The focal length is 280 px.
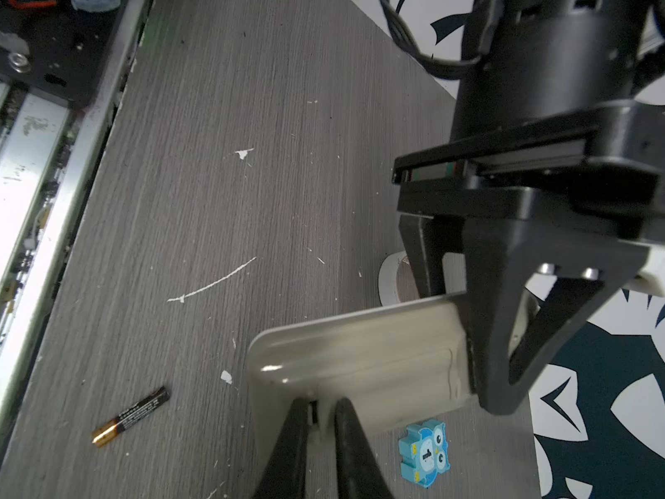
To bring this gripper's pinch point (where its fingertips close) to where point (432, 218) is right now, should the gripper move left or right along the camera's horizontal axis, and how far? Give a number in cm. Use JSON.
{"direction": "right", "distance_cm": 4.9}

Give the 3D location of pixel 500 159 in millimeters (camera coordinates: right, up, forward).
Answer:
(57, 28, 97)

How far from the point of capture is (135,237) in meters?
0.205

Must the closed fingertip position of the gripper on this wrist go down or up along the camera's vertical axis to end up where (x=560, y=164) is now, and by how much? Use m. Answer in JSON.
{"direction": "up", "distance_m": 0.073}

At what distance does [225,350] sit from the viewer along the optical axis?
8.94 inches

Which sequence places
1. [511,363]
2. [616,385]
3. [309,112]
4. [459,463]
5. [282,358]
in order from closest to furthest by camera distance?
1. [282,358]
2. [511,363]
3. [309,112]
4. [459,463]
5. [616,385]

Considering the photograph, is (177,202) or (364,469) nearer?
(364,469)

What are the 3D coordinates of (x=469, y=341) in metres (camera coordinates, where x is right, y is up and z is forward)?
(0.056, -0.035, 0.115)

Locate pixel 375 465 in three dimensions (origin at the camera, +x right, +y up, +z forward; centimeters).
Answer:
(1.0, -4.7, 6.4)

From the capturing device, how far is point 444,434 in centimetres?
34.5

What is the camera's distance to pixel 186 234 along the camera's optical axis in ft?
0.745

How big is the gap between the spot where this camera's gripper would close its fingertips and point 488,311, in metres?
0.067

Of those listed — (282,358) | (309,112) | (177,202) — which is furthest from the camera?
(309,112)

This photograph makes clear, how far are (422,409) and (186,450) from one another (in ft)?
0.597

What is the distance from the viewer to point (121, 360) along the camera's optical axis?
0.185 meters

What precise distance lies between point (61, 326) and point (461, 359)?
231 mm

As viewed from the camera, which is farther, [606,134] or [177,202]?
[177,202]

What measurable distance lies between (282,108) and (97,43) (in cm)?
16.3

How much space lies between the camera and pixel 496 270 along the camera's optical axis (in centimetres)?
9.1

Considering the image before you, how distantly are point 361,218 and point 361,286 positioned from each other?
83mm

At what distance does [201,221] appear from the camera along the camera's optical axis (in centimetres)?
23.7

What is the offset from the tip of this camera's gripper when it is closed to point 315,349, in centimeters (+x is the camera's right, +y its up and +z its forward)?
(-0.2, 1.9, 0.3)

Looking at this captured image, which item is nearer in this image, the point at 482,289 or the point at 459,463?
the point at 482,289

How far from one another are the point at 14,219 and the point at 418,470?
0.405 meters

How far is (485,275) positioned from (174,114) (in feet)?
0.876

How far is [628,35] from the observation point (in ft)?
0.298

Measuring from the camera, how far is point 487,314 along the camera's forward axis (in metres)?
0.100
